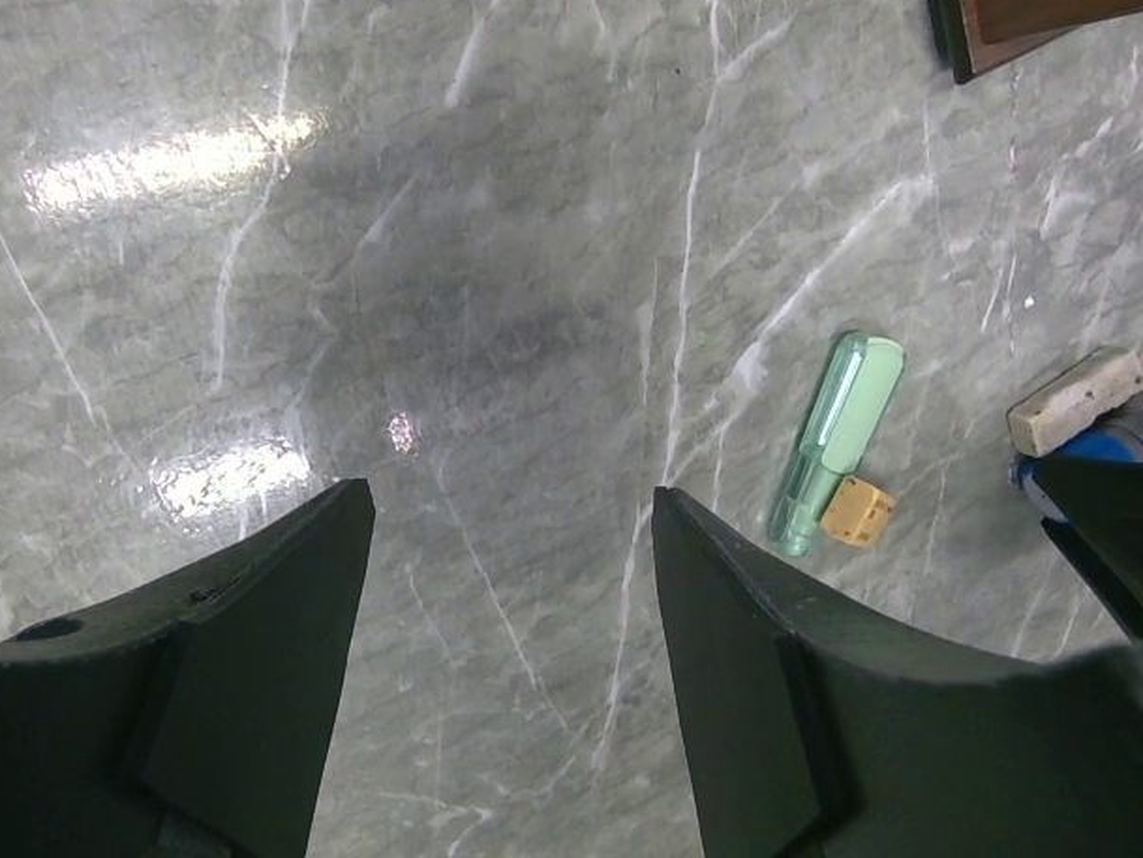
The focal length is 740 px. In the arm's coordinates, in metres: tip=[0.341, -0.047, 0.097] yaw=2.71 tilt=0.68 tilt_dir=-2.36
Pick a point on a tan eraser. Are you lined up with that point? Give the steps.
Tan eraser: at (1108, 378)
Spot straight below the gripper: (448, 402)
Error right in the picture ~ 0.259 m
Error up in the picture ~ -0.001 m
Picture right, in the arm's axes = (cos(yaw), sin(yaw)) = (cos(2.71), sin(2.71)) = (-0.908, 0.418)
Picture up, in the arm's axes = (-sin(yaw), cos(yaw)) = (-0.418, -0.908)
Move = error right * picture right + error up * picture up = 0.259 * (-0.908, 0.418) + (-0.001) * (-0.418, -0.908) = (-0.235, 0.109) m
New position = tip + move = (0.341, -0.047) + (-0.235, 0.109) = (0.106, 0.062) m
Distance to move = sqrt((-0.235)**2 + 0.109**2) = 0.259 m
Lined up (within 0.02 m)? 0.259 >= 0.02, so no
